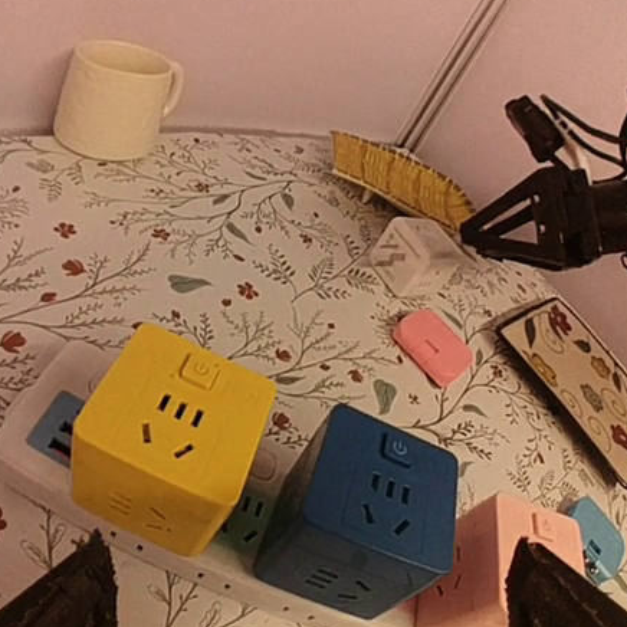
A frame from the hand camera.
Which side of the power strip, left or right from the camera's view, is farther from the yellow cube at <168, 429> for a hand to reach in?
[A] left [B] right
A
If the gripper moved right, as seen from its wrist camera, would that carry it toward the power strip?
[A] yes [B] no
B
Suppose the gripper grabbed at its current spot and missed the pink cube at <463, 609>; from the camera's view, was the pink cube at <463, 609> to the left or right of the miss?
[A] left [B] right
B
Which side of the image is free of the pink cube at <463, 609>, left or right?
[A] left [B] right
A
If y counts upward from the bottom of the image, does min(y of the power strip, y of the pink cube at <463, 609>) equal the y of the power strip?
[A] yes [B] no
B
